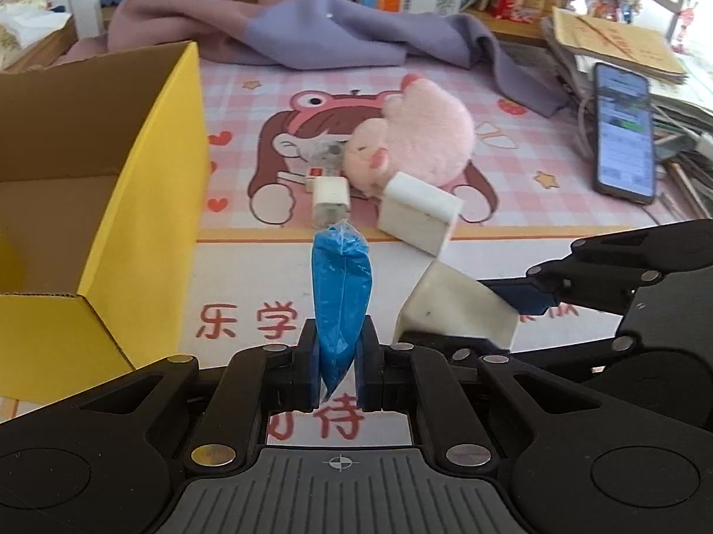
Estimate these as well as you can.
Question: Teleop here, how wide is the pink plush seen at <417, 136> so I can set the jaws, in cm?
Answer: 7.4

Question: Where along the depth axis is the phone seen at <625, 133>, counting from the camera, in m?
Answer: 0.386

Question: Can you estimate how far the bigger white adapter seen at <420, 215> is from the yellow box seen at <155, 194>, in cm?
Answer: 16.9

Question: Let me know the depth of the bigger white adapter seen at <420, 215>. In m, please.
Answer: 0.289

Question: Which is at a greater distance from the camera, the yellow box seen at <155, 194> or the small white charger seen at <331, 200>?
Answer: small white charger

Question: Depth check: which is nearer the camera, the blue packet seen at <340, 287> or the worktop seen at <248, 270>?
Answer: blue packet

